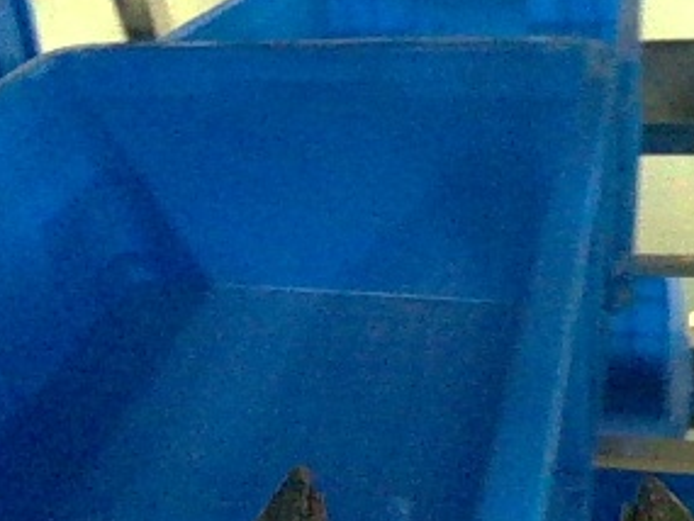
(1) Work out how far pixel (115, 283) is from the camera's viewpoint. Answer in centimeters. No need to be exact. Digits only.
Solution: 63
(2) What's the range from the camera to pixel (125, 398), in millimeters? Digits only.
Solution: 552
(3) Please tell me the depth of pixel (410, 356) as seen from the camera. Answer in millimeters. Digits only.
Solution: 549
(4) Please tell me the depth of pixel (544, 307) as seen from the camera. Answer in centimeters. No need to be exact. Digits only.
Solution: 30
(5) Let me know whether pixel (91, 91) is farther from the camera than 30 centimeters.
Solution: Yes
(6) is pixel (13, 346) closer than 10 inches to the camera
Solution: No
